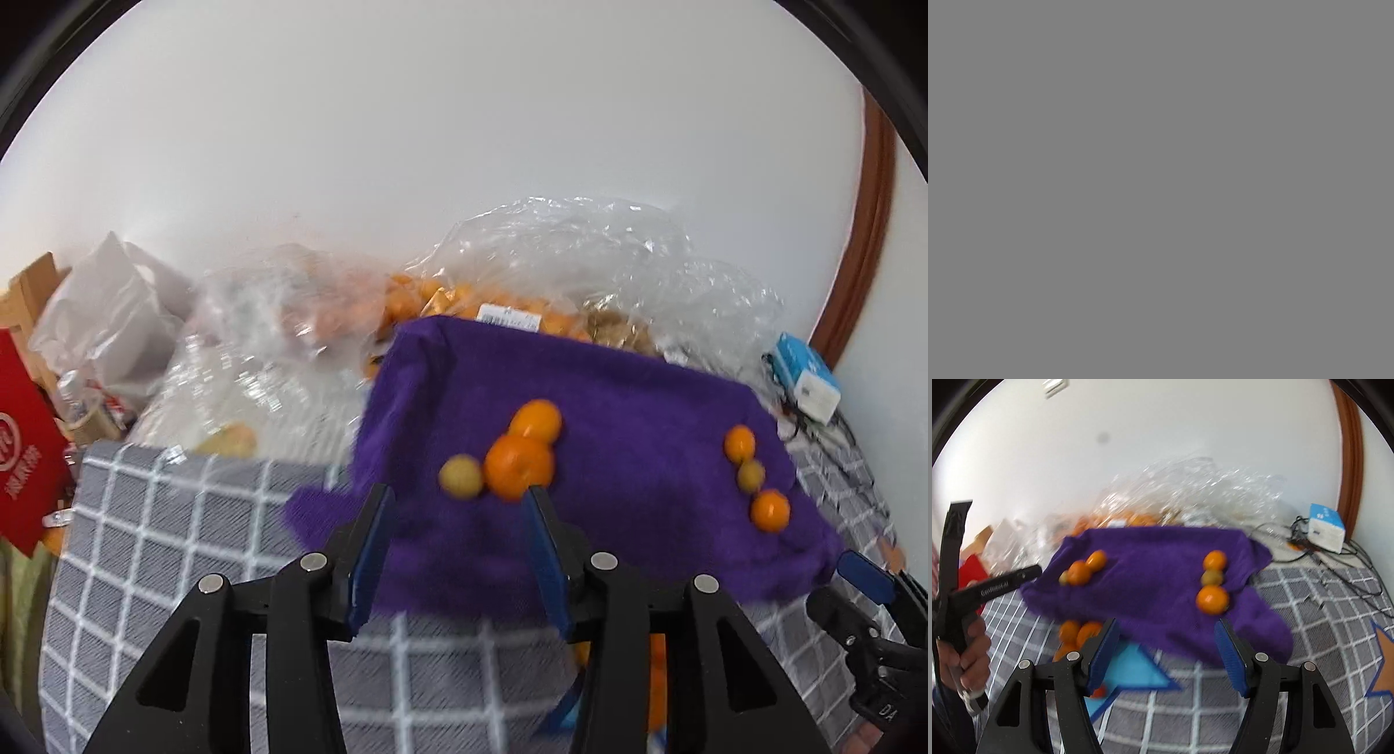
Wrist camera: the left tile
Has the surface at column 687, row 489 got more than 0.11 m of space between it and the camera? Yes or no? Yes.
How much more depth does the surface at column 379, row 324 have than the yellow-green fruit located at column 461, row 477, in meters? 0.076
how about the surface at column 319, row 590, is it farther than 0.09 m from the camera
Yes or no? No.
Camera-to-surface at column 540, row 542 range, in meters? 0.089
